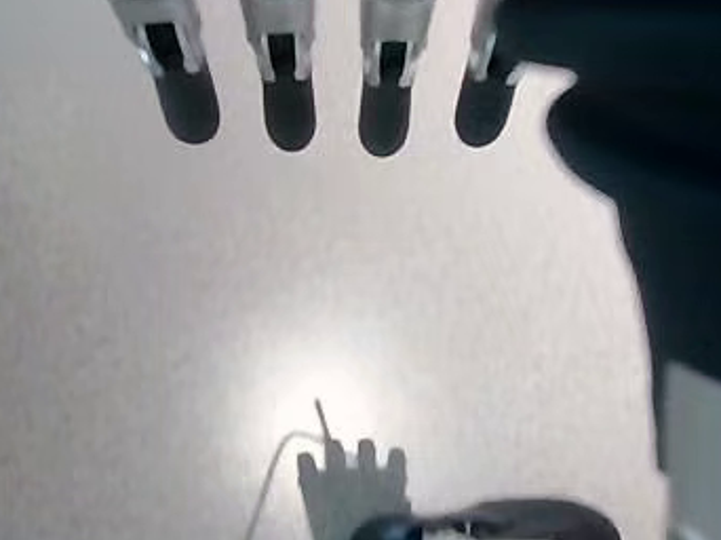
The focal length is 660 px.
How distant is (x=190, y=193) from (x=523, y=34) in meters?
0.524

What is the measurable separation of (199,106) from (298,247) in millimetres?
388

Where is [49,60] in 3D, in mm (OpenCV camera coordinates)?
(-278, -185, 614)

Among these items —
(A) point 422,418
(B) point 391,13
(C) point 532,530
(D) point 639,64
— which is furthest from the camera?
(A) point 422,418

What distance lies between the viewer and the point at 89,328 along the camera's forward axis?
20.24 inches

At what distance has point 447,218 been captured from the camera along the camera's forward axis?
569 millimetres

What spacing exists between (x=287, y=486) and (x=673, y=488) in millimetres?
415

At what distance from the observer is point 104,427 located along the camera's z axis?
48.1 centimetres

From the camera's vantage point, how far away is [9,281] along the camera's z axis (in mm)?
527

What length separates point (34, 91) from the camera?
60.0cm

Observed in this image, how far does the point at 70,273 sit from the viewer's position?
1.747ft

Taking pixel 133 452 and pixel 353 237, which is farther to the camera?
pixel 353 237

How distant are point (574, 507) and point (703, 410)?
43.7 cm

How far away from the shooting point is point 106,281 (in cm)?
53.1

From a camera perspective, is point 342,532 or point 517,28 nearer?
point 517,28

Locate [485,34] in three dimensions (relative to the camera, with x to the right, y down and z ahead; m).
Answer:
(0.029, -0.054, 0.161)

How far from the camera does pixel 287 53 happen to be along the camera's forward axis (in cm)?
17.1

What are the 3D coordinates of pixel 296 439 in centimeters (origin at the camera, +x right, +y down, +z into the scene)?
(-4.9, 12.8, 48.3)

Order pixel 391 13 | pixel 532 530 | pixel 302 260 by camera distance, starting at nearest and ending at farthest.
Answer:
pixel 391 13 → pixel 532 530 → pixel 302 260

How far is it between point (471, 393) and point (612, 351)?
0.121 metres

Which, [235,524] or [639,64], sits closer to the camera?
[639,64]

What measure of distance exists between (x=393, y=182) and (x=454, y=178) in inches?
2.11

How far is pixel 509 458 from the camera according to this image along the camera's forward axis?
1.583 feet
